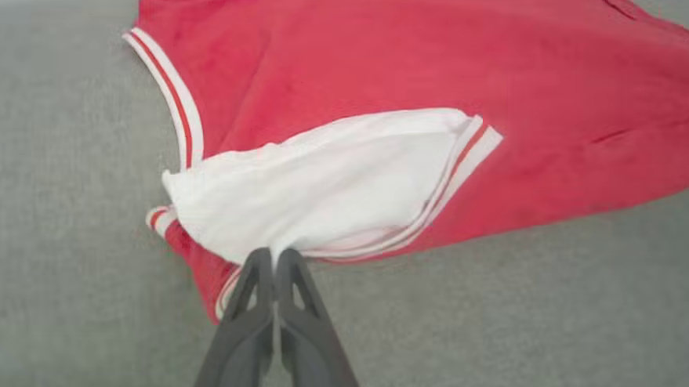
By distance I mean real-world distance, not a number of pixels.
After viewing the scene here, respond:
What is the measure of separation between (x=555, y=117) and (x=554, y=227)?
79mm

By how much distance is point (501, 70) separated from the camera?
11.17 inches

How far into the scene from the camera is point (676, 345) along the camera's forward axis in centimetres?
21.4

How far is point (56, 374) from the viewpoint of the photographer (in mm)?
152

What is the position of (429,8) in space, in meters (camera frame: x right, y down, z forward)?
(0.063, -0.140, 0.301)

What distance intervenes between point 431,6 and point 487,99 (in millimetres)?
91

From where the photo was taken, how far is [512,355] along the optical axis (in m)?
0.194

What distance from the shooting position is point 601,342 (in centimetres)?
20.7

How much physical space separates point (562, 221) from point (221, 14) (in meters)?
0.262

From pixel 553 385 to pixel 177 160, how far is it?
8.80 inches

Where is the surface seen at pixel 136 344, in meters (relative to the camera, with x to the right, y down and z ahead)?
(-0.096, 0.071, 0.165)

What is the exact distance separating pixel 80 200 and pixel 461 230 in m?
0.210

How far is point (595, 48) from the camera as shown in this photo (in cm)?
30.3

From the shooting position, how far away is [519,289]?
0.210m

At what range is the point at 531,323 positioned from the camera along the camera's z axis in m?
0.203

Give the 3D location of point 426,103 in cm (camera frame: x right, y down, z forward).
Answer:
(5.2, -5.9, 26.0)

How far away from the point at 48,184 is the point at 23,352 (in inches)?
3.64

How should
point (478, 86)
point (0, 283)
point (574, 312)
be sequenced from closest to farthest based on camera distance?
point (0, 283)
point (574, 312)
point (478, 86)

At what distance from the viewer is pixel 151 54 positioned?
0.245 m

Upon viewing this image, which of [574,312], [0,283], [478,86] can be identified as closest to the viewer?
[0,283]

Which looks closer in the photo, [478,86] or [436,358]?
[436,358]

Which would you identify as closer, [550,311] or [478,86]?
[550,311]

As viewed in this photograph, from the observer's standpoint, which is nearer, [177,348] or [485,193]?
[177,348]
